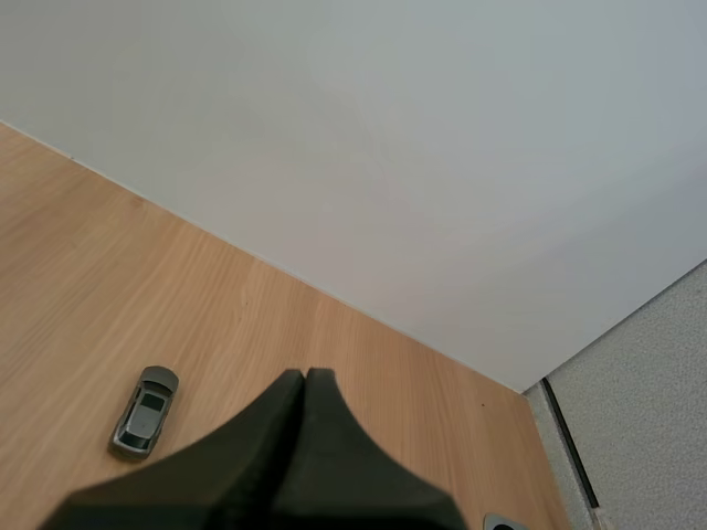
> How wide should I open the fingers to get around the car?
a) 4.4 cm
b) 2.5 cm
b)
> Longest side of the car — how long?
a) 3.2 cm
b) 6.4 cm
b)
